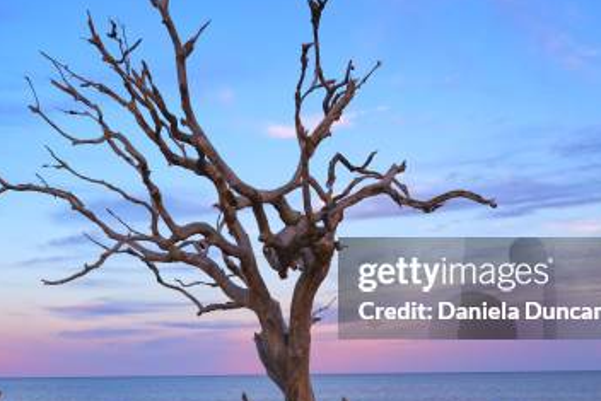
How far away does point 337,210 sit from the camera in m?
12.4

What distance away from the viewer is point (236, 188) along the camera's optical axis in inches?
476

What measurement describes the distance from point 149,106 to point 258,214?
1.87 metres

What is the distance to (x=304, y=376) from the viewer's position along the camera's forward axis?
1262 cm

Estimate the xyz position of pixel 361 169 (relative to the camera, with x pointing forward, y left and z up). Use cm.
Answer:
(1319, -77, 39)

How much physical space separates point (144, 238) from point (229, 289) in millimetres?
1266

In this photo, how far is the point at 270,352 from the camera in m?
12.8

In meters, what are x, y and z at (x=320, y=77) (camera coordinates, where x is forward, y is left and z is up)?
(12.00, -0.23, 1.43)

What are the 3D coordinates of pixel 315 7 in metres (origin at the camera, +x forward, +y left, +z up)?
(10.73, -0.15, 2.01)

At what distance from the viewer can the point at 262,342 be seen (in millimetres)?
12944

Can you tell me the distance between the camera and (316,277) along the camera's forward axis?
12700 millimetres

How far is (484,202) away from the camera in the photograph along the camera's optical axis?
13751 millimetres

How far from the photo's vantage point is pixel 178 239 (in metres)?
12.5

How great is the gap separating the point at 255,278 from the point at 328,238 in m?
1.12

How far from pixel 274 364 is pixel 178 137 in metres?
3.15

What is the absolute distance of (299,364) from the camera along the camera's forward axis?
41.6 feet
